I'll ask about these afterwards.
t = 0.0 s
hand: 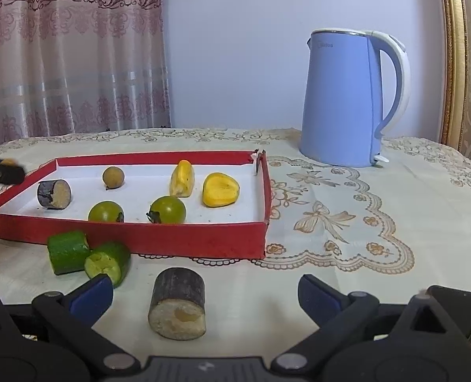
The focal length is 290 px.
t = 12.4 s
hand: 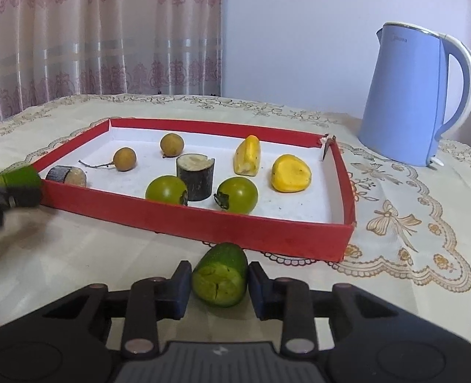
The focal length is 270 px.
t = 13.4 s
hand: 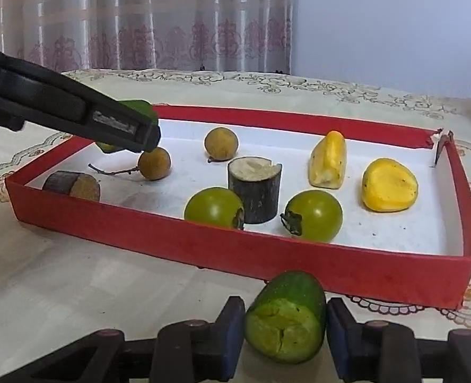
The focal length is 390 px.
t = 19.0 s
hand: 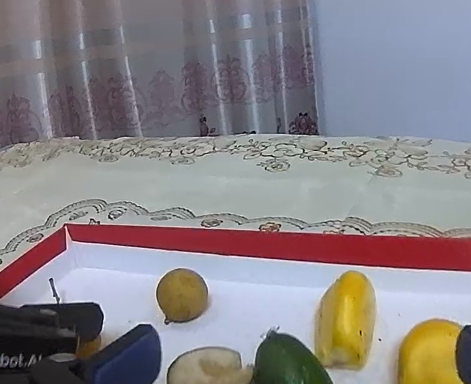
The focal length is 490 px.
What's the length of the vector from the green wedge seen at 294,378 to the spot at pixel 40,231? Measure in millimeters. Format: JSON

{"value_mm": 338}

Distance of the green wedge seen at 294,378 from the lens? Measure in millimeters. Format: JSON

{"value_mm": 170}

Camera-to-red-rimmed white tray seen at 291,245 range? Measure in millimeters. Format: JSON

{"value_mm": 282}

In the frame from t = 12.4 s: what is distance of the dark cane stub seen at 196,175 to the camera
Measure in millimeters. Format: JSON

{"value_mm": 235}

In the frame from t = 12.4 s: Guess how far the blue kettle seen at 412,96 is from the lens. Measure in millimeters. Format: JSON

{"value_mm": 344}

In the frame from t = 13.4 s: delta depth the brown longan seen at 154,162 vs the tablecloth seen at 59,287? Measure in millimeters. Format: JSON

{"value_mm": 98}

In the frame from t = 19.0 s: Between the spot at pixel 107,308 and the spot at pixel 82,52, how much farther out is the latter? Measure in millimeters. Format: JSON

{"value_mm": 725}

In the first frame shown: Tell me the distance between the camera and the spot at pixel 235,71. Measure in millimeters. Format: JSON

{"value_mm": 1200}

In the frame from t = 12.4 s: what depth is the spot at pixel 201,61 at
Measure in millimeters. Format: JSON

{"value_mm": 1281}

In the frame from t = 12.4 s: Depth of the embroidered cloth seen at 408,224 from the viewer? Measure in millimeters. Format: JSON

{"value_mm": 235}

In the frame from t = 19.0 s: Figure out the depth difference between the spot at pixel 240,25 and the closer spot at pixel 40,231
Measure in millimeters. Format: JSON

{"value_mm": 781}

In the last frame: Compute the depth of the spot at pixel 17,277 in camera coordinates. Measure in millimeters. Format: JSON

{"value_mm": 302}

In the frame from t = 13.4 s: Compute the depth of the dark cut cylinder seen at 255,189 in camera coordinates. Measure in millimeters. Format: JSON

{"value_mm": 244}

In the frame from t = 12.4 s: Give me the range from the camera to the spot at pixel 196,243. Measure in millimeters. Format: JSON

{"value_mm": 202}

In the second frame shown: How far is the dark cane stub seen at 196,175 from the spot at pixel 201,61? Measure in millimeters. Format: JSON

{"value_mm": 1236}

